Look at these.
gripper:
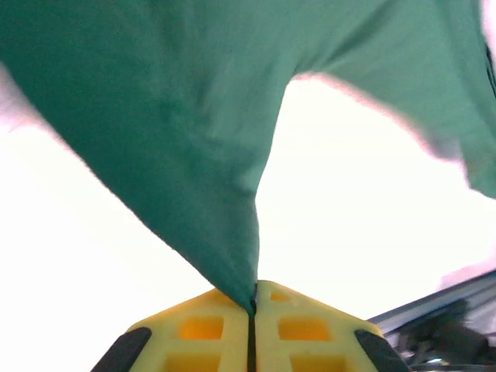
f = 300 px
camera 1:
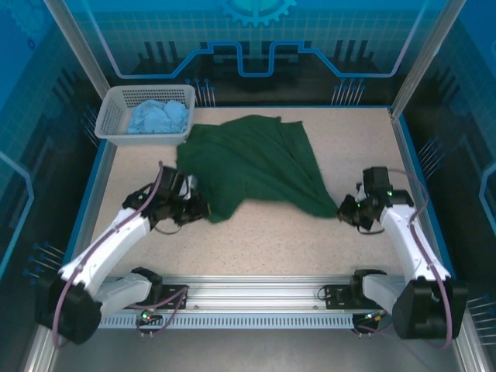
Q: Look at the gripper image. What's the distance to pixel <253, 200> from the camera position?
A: 23.9 centimeters
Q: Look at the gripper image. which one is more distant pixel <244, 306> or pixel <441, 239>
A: Pixel <441, 239>
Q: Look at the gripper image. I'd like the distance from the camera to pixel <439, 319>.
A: 45.9 centimeters
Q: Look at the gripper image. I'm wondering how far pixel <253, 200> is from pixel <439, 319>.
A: 41.4 centimeters
